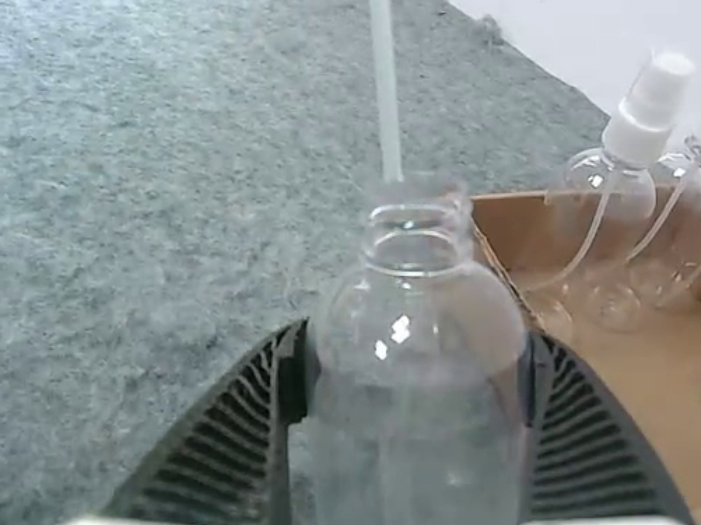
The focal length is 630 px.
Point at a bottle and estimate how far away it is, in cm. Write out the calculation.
Pixel: (417, 335)
Opposite edges: (309, 363), (522, 363)
Apparent size = 522 - 309 = 213 px
True size ~ 4.1 cm
Depth = focal length * true size / apparent size = 630 * 4.1 / 213 = 12.1 cm
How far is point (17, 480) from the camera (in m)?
0.204
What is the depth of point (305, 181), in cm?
36.8
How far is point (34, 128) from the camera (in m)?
0.331
